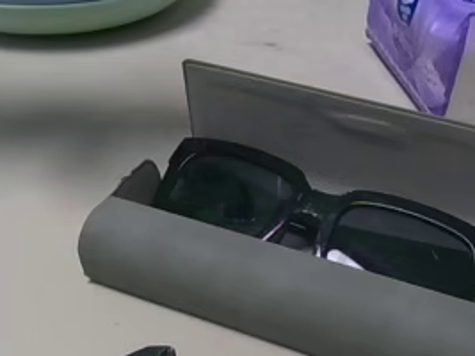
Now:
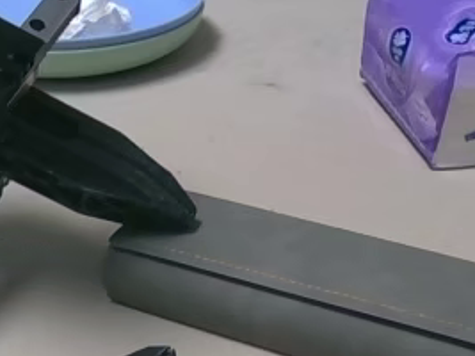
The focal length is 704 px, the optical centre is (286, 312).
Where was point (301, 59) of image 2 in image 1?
[304, 17]
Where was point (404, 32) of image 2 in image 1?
out of view
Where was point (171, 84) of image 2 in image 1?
[165, 42]
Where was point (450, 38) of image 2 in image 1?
out of view
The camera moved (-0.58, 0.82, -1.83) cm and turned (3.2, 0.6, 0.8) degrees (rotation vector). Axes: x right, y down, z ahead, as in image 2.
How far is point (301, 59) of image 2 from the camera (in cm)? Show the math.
Match in image 1: (304, 17)
Lens distortion: small
Corrected for the turn = (304, 17) rotated by (-3.2, -0.6, -0.8) degrees = (293, 62)
Disparity in x = 293 - 301 = -8 px, too small to triangulate
Depth ~ 48.4 cm
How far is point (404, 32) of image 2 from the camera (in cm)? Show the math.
Match in image 1: out of view, so can't triangulate
Depth ~ 37.8 cm
